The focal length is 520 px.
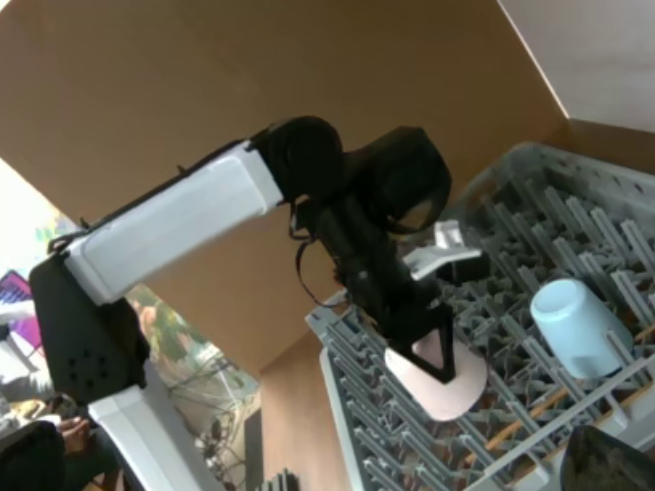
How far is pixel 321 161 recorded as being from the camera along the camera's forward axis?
42.4cm

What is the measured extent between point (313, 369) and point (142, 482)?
0.497m

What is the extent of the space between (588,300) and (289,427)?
1.759 feet

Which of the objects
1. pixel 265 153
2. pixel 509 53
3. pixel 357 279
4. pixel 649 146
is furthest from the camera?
pixel 509 53

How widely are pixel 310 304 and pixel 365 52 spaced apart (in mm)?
476

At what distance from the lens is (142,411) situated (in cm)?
44.6

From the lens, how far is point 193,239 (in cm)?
42.7

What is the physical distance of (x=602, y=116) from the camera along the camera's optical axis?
0.891 metres

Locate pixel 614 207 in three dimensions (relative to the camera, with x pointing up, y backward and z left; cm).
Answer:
(4.7, -67.1, -36.3)

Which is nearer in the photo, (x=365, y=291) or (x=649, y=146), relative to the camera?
(x=365, y=291)

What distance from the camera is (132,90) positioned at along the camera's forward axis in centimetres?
83.8

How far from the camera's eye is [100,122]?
844 mm

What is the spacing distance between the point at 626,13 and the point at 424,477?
1.998 ft

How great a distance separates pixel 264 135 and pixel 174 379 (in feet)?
7.454

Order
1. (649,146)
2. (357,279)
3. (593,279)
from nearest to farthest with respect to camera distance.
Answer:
(357,279)
(593,279)
(649,146)

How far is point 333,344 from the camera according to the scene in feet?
2.710

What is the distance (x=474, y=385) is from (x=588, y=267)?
19.0cm

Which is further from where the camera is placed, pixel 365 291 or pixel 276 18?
pixel 276 18

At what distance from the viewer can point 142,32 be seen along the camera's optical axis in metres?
0.818

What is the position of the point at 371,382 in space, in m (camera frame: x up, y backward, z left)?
(-0.205, -0.773, -0.065)

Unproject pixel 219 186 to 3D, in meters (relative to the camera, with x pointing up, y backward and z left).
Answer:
(0.047, -0.418, 0.087)

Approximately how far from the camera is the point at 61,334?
0.408 metres

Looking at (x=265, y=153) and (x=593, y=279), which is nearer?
(x=265, y=153)
